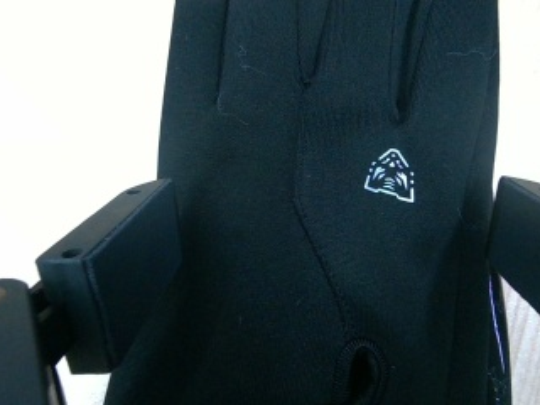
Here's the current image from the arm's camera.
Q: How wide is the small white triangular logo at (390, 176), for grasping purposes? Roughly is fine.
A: 13 mm
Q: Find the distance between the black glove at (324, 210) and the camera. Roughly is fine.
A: 103 mm
